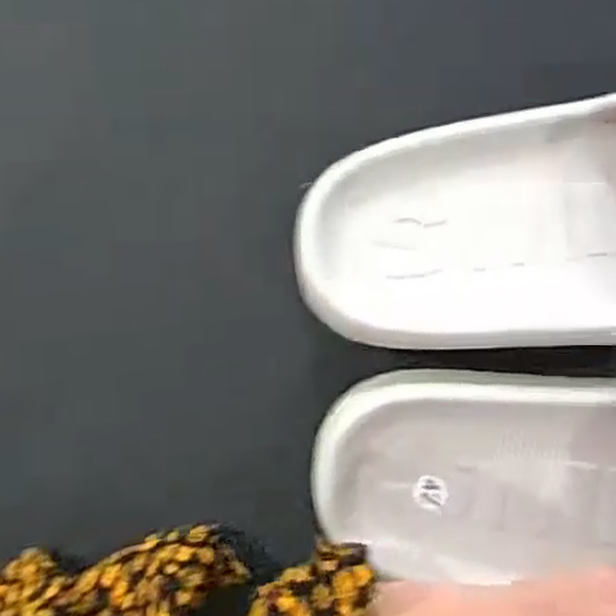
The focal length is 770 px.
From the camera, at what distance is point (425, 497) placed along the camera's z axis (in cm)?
31.5

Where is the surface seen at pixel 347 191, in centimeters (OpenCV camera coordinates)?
(1.7, -4.7, 30.9)

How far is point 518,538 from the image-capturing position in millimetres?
312

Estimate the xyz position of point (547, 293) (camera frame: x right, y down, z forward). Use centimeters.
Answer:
(9.7, -0.6, 30.2)

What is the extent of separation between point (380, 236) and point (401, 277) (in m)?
0.019

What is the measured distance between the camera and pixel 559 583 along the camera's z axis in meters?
0.267

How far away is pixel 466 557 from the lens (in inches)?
12.38

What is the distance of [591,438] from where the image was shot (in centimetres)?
30.6

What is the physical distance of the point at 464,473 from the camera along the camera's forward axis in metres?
0.313

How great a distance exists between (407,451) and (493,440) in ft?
0.115

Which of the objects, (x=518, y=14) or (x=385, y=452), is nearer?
(x=385, y=452)

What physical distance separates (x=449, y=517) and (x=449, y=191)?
132mm

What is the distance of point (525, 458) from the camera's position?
31.1 centimetres

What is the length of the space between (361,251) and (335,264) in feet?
0.040

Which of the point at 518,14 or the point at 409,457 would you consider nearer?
the point at 409,457

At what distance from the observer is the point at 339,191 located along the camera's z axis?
0.308 meters

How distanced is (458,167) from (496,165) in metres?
0.016

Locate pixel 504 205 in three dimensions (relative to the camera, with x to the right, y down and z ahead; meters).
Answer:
(0.081, -0.042, 0.307)

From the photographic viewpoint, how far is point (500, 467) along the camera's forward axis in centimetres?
31.2
